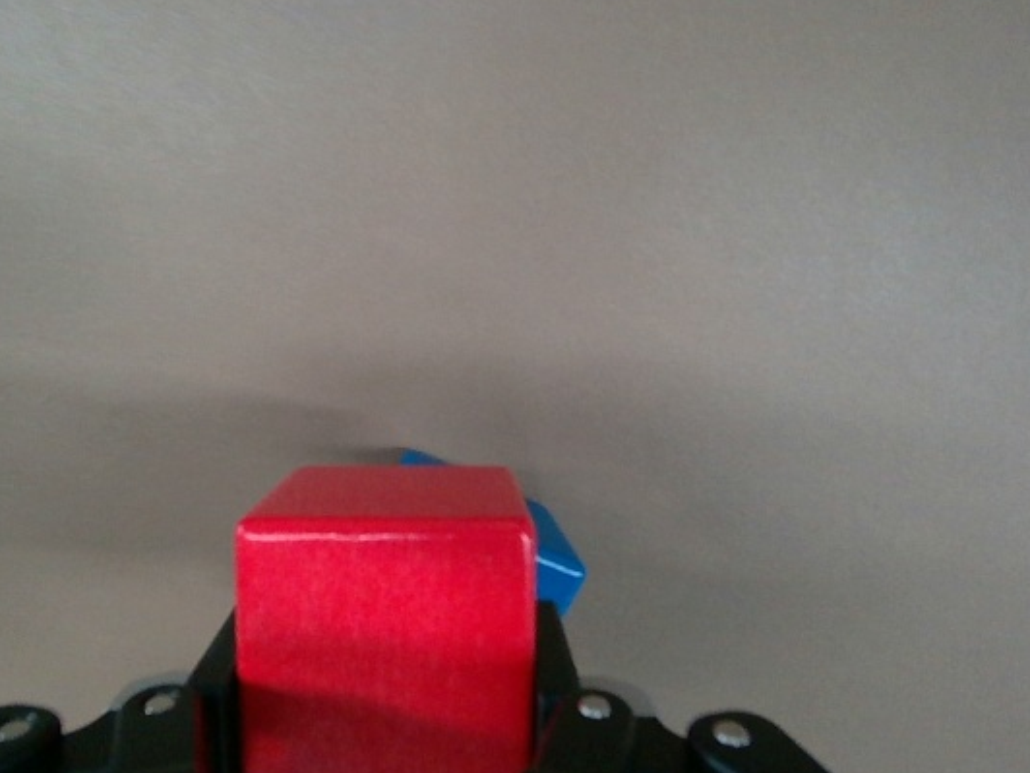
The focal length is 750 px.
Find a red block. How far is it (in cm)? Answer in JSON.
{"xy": [384, 578], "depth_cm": 12.6}
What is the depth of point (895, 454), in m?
0.25
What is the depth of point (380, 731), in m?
0.13
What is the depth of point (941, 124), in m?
0.23
